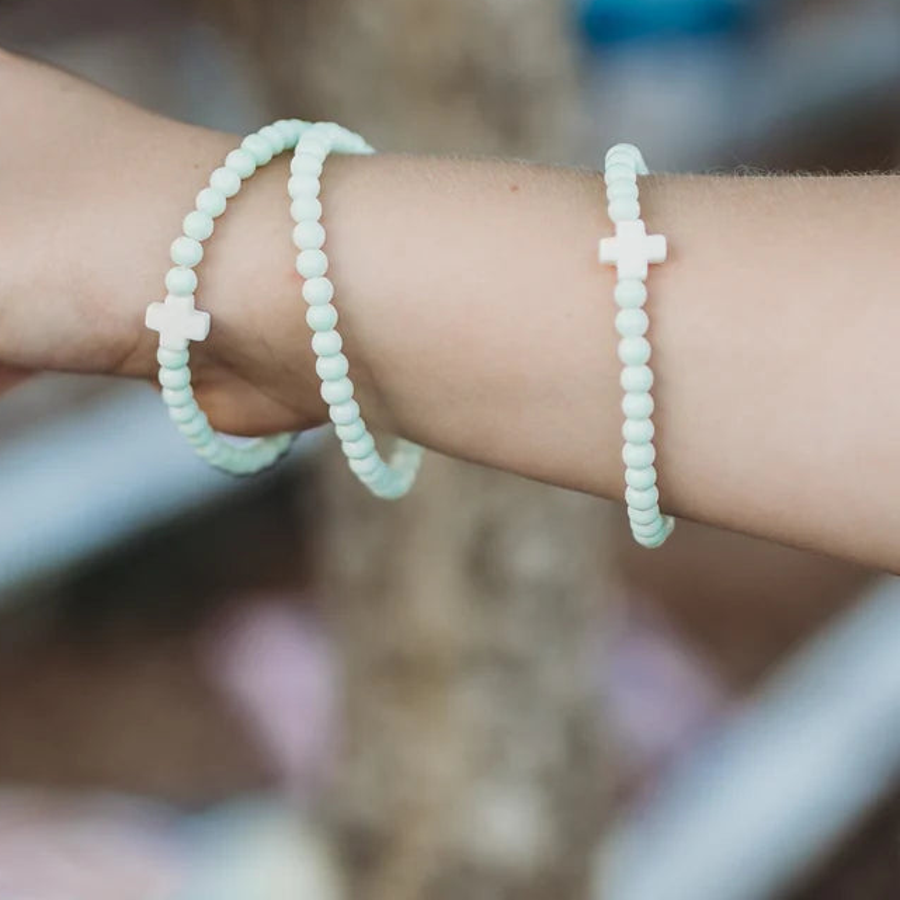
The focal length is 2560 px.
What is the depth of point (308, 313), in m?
0.380
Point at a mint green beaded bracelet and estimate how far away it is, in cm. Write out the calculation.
Location: (635, 341)
Opposite edges: (621, 145), (649, 546)
Span in pixels = sqrt((649 - 621)^2 + (546 - 145)^2) = 402 px
Actual span: about 5.9 cm
Distance from the camera = focal length * actual span / span in pixels = 2560 * 5.9 / 402 = 37.6 cm
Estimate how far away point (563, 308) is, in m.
0.380
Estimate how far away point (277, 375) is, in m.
0.400
